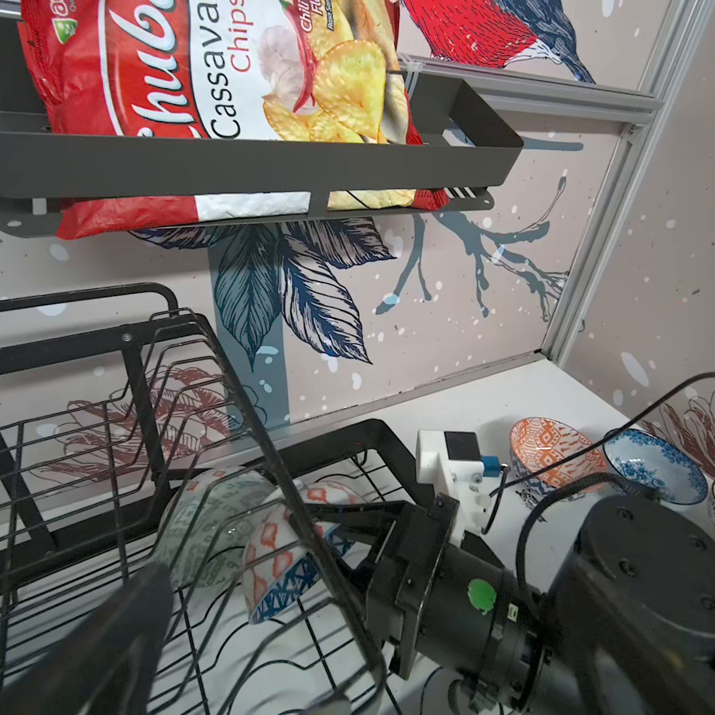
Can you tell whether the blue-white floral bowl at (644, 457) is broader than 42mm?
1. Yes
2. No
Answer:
1
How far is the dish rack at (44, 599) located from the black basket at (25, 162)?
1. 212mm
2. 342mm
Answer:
2
